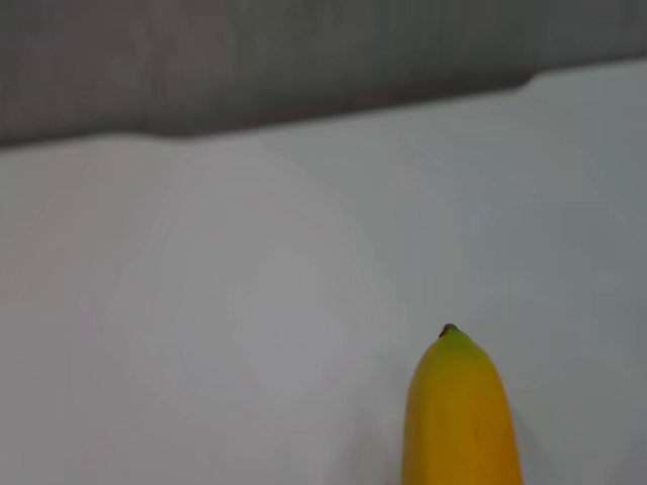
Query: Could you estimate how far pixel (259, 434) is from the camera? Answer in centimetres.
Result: 28.6
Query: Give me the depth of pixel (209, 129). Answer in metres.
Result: 0.445
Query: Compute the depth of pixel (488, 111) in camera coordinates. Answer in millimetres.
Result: 439
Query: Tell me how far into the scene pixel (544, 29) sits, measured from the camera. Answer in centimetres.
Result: 46.5
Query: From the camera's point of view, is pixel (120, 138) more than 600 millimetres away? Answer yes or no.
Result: No
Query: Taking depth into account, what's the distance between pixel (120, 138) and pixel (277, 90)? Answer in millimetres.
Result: 115
